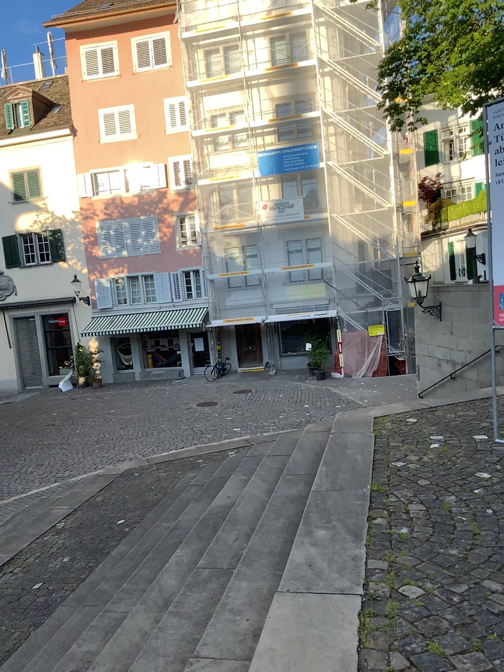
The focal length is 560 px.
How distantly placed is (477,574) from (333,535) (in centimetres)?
73

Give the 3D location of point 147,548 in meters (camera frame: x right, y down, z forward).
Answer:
(-0.84, 1.77, 4.52)

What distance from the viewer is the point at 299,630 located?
2100mm

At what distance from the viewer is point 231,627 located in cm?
241

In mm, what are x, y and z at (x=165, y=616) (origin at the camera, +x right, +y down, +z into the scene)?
(-449, 1516, 2947)

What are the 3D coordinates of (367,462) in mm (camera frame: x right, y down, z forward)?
(863, 987, 4145)

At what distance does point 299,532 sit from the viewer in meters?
3.00

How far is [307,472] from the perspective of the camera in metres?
4.31

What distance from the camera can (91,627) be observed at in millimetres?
3404

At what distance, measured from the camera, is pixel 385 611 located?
7.27ft

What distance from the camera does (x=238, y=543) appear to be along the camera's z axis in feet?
11.3

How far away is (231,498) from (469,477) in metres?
1.90

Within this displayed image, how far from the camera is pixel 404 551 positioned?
2715 mm

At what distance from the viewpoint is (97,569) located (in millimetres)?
4730
